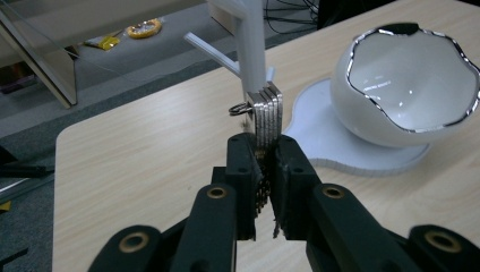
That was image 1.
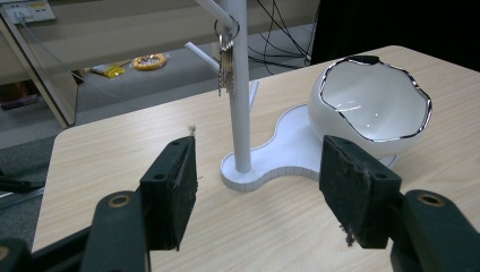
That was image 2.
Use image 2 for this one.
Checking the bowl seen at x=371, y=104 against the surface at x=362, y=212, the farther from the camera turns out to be the bowl seen at x=371, y=104.
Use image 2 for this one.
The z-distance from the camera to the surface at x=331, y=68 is 0.305 meters.
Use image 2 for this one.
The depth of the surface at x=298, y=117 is 0.385 meters.
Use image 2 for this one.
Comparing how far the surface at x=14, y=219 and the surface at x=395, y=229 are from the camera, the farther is the surface at x=14, y=219.
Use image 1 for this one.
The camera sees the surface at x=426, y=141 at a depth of 0.232 meters.
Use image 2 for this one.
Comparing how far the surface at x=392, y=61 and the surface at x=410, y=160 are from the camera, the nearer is the surface at x=410, y=160.
